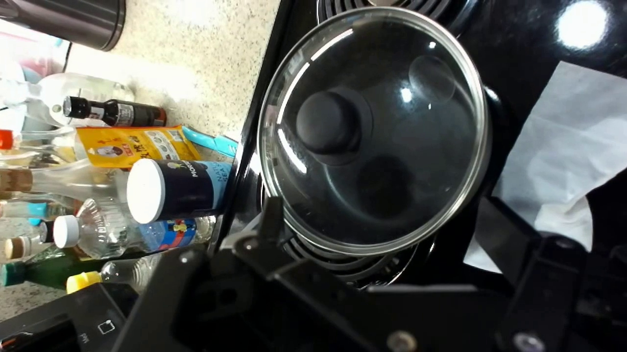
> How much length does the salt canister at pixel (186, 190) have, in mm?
130 mm.
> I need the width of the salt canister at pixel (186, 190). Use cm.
7.9 cm.
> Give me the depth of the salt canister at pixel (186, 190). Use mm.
478 mm.
